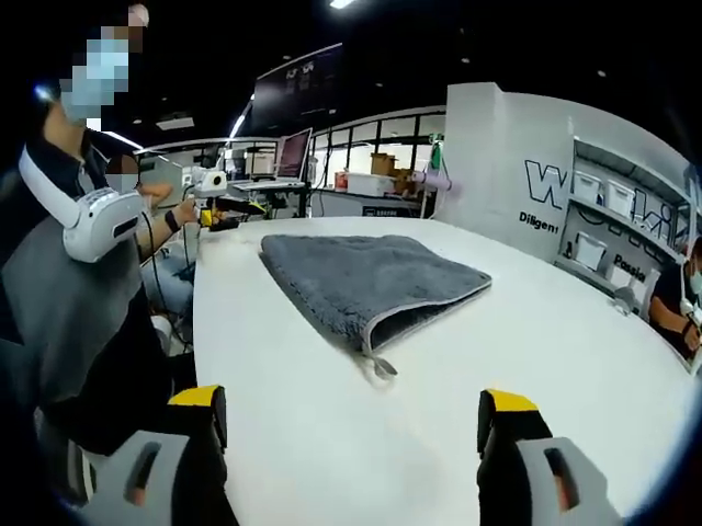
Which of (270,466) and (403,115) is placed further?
(403,115)

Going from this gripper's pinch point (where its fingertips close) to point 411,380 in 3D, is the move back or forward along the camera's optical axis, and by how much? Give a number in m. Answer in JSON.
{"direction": "forward", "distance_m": 0.066}

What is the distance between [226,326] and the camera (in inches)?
9.12

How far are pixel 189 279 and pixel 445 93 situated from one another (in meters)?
3.914

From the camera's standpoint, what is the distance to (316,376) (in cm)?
18.9

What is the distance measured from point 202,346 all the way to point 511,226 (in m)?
2.890

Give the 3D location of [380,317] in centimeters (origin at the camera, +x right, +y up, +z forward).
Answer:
(2.6, -3.4, 22.0)

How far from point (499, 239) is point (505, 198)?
19.54 inches

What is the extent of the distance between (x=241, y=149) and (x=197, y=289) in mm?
7336

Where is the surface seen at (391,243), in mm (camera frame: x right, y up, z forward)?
(88, 89, 531)

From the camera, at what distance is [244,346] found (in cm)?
20.8

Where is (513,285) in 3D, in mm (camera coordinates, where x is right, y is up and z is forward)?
(379, -9, 451)

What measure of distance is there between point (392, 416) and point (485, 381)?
10.9cm

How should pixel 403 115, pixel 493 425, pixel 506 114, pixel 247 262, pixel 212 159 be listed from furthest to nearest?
1. pixel 403 115
2. pixel 212 159
3. pixel 506 114
4. pixel 247 262
5. pixel 493 425

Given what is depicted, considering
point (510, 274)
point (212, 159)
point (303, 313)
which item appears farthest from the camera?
point (212, 159)

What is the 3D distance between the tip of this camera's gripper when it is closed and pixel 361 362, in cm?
8.7

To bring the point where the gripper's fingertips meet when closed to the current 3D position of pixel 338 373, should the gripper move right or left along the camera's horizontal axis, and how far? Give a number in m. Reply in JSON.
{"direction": "left", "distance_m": 0.025}

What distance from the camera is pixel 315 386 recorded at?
0.178m

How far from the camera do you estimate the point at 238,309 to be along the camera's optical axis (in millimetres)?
265

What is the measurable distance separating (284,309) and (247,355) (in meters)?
0.091

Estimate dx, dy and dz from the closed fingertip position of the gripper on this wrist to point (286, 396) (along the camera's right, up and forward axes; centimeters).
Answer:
(-6.5, -3.7, 3.6)

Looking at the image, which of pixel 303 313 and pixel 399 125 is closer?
pixel 303 313

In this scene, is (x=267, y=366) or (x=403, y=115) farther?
(x=403, y=115)

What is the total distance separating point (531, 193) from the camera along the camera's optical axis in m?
1.898

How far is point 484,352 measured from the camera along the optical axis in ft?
0.766

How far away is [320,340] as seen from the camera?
23.5cm

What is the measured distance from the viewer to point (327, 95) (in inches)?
25.85
